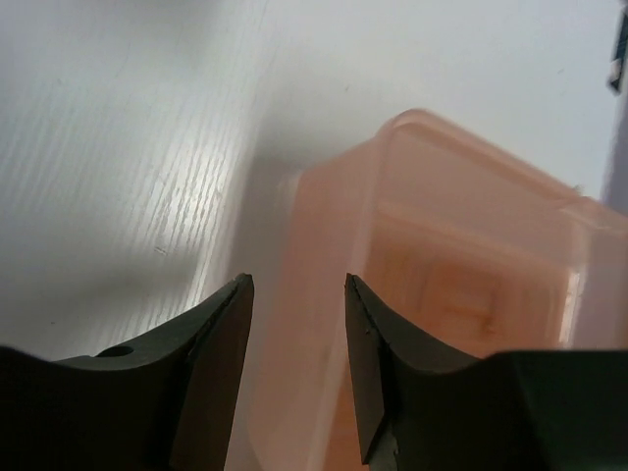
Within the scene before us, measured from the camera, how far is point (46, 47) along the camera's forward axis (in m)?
0.188

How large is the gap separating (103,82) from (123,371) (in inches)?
7.83

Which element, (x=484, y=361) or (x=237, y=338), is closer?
(x=484, y=361)

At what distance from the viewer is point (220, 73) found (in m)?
0.232

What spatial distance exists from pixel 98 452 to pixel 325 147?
243 millimetres

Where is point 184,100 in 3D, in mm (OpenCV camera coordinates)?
(-75, -82, 223)

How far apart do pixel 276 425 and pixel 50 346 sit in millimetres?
141

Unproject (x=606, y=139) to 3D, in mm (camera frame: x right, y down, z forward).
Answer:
(375, -130, 487)

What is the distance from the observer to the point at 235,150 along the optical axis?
23.9 centimetres

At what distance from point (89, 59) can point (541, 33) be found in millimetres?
428

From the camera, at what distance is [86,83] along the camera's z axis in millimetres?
197

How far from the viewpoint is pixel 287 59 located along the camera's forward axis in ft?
0.834

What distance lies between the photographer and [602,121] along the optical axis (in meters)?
0.478

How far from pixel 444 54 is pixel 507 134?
11.0 cm

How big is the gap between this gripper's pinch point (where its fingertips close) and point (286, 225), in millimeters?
114

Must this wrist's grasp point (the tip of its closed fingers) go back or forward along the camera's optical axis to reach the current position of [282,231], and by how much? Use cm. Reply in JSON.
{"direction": "forward", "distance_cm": 10.9}

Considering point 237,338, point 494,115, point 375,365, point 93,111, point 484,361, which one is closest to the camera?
point 484,361

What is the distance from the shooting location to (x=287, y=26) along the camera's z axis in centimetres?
25.3

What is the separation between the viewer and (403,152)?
0.973 feet

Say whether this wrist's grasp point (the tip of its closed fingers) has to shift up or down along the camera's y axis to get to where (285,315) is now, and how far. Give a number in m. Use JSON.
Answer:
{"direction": "down", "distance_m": 0.034}

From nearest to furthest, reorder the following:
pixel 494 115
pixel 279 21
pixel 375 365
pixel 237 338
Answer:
pixel 375 365
pixel 237 338
pixel 279 21
pixel 494 115

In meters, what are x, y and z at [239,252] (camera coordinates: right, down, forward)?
(-0.047, 0.007, 0.244)

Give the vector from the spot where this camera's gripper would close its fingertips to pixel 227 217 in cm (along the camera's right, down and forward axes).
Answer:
(-4.8, -3.2, 8.9)

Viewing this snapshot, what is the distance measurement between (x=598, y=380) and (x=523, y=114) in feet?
1.410

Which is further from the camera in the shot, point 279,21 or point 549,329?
point 549,329

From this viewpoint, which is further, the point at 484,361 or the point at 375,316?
the point at 375,316

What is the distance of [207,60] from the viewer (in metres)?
0.228
